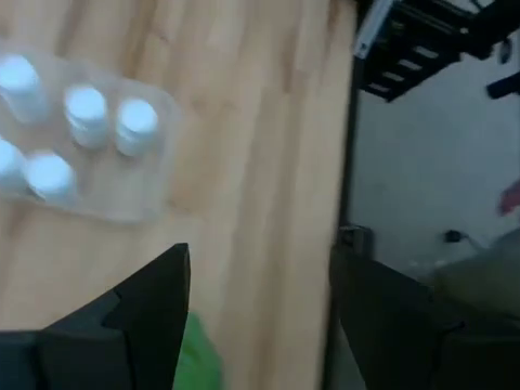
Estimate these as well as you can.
Query: Suppose the planner mirrors the frame horizontally. Which side, right or left, holds the bottle at column 13, row 72?
Result: right
Query: Reading the picture like a line of English text, which of the white cap at column 138, row 118 or the bottle at column 13, row 72 would you reach last?
Result: the white cap
Query: If someone accidentally deleted half the image and the white cap at column 138, row 118 vanished, which half went, left or right?
Result: left
